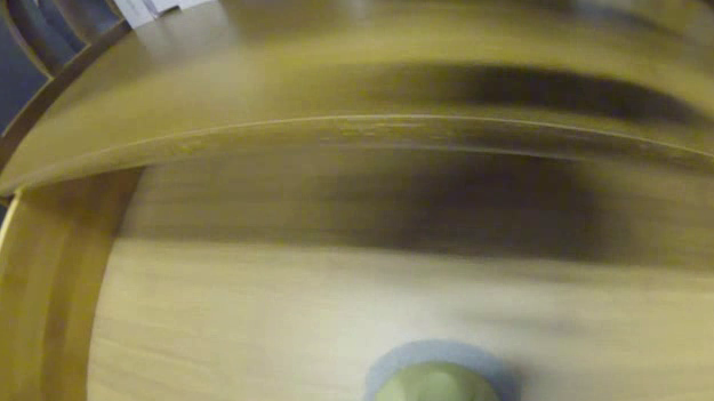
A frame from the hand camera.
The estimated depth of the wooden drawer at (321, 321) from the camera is 18.9 centimetres.
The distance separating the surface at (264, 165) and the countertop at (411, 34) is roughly 17.1 centimetres.
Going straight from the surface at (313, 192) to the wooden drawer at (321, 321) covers 9.6 centimetres.
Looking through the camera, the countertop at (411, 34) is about 12.4 centimetres away.
